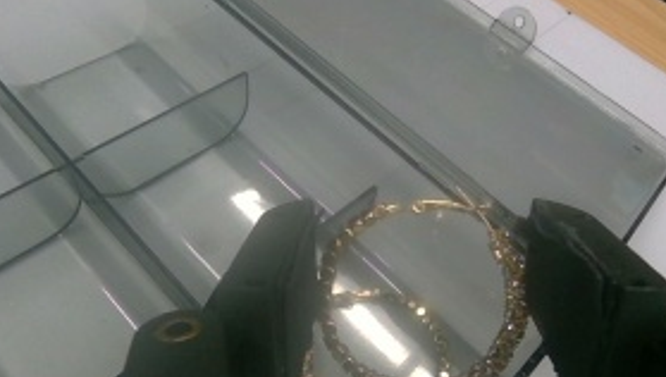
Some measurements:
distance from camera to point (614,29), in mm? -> 286 mm.
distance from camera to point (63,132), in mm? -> 183 mm.
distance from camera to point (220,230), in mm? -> 164 mm.
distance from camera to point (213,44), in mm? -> 209 mm.
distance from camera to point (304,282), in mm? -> 87 mm.
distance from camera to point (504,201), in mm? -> 183 mm.
